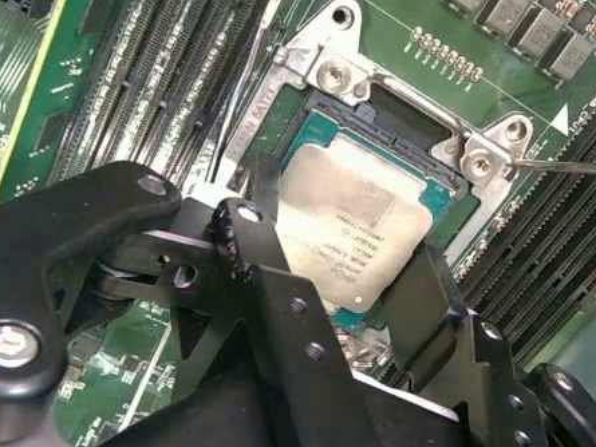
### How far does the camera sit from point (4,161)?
11.6 centimeters.

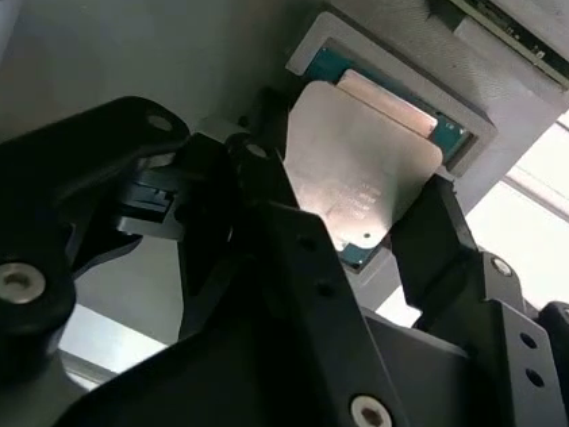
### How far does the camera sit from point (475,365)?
8.9 centimeters.

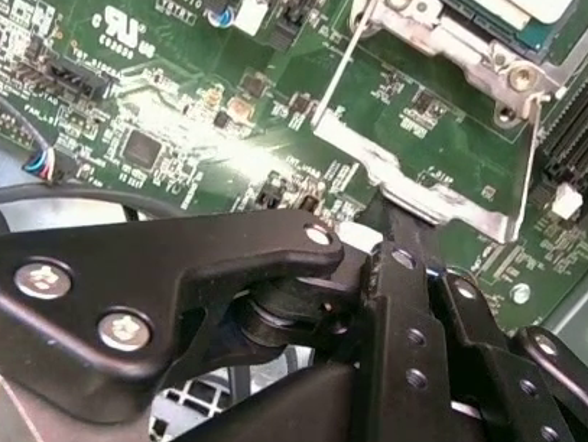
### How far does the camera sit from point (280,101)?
19.5 centimeters.

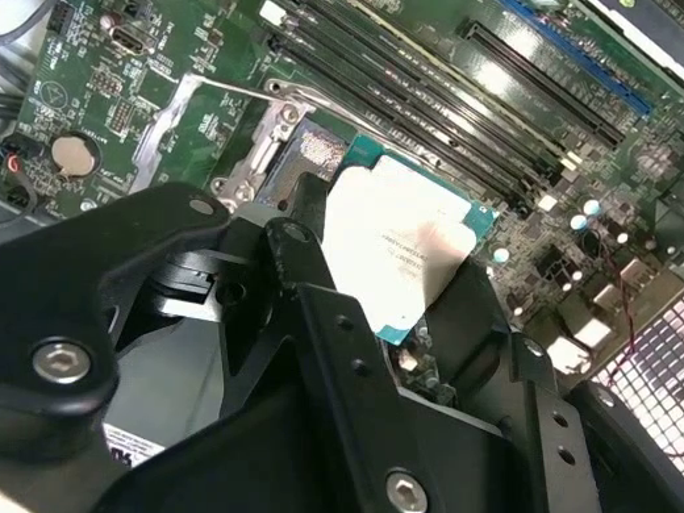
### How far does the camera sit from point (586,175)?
25.8 centimeters.

